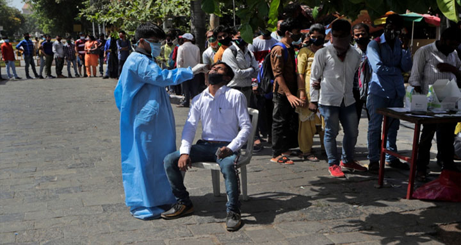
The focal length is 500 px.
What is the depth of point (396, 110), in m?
5.32
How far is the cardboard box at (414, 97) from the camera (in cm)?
512.9
